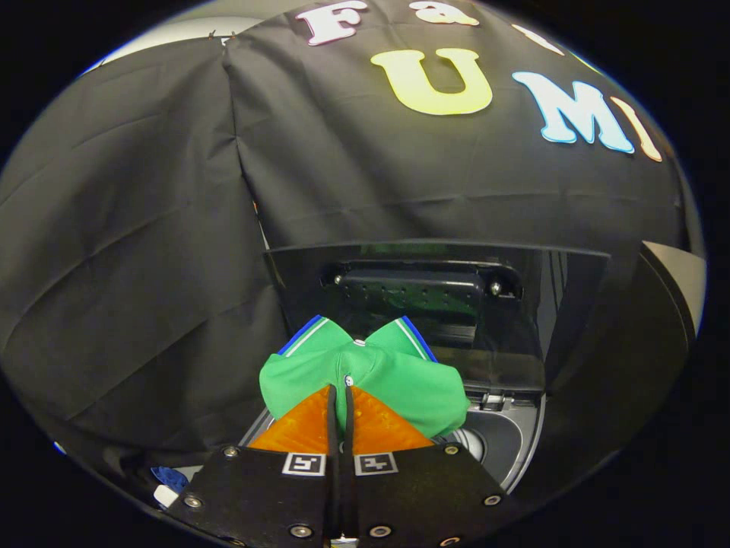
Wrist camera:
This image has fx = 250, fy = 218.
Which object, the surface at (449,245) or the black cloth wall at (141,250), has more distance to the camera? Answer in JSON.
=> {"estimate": "black cloth wall at (141,250)"}
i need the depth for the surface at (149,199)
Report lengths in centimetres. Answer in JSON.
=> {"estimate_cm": 43.5}
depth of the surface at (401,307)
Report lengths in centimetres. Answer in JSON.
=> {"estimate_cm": 24.1}
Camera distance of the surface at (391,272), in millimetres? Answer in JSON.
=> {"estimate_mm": 229}
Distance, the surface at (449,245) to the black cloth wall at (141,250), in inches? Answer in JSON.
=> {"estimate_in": 26.6}
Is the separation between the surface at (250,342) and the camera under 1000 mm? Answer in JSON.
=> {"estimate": true}
